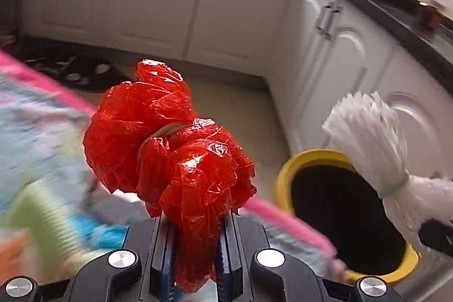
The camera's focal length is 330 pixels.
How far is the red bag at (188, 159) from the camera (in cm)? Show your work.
True size ≈ 4.3 cm
Opposite edges: (140, 198), (226, 130)
Size in pixels = sqrt((226 - 140)^2 + (198 - 130)^2) = 110 px
Distance from the camera = focal length * true size / size in pixels = 330 * 4.3 / 110 = 12.9 cm
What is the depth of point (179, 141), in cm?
12.7
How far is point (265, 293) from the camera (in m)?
0.071
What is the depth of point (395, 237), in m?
0.466
